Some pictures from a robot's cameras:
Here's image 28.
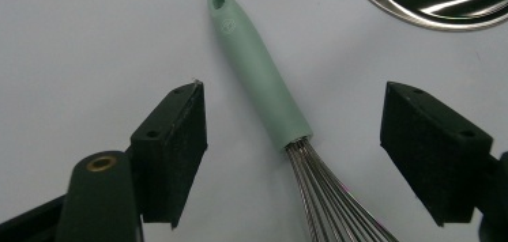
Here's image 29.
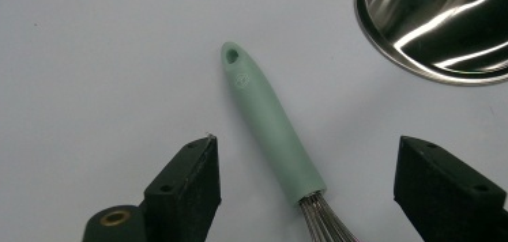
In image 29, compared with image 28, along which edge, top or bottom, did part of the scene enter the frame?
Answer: top
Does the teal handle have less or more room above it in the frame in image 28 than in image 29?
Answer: less
